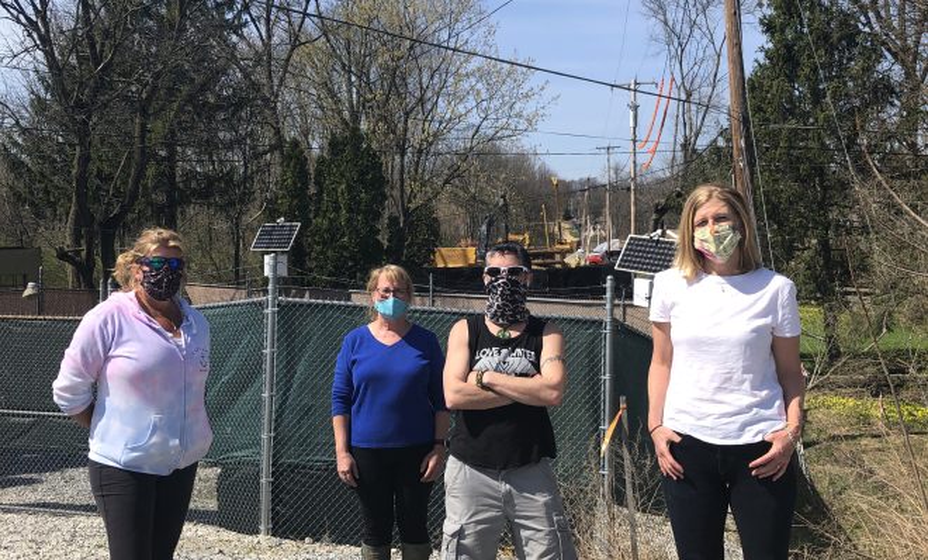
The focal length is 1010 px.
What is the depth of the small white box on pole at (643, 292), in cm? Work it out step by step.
Opposite edges: (642, 278), (642, 307)
Actual size ≈ 29.5 cm
Apparent size = 307 − 278 = 29 px
Distance = focal length × actual size / apparent size = 1010 × 29.5 / 29 = 1027.4 cm
